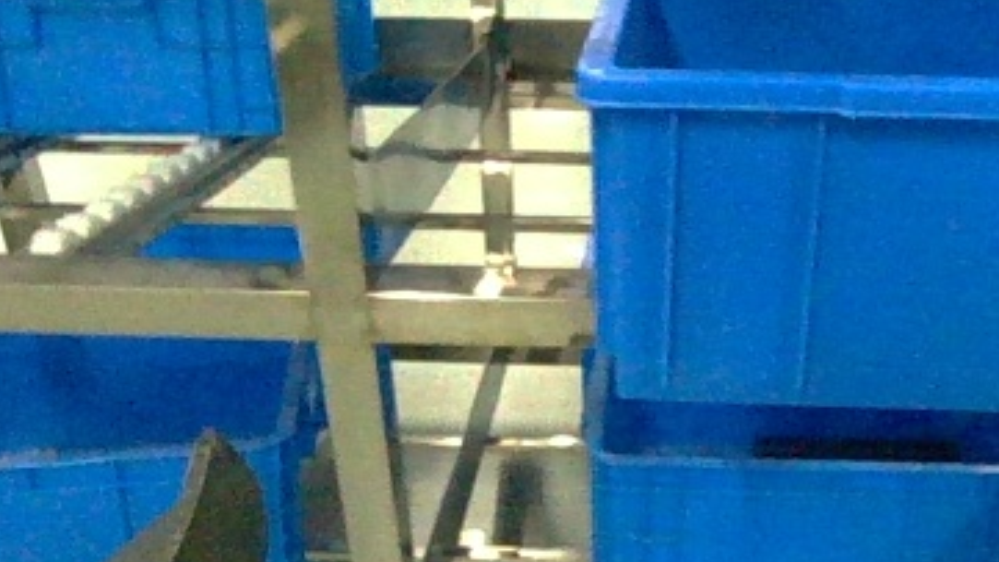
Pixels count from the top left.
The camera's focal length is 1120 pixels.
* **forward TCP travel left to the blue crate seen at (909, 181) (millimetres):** 378
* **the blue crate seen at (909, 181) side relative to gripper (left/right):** right
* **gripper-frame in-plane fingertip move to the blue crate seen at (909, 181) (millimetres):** right by 119, down by 162
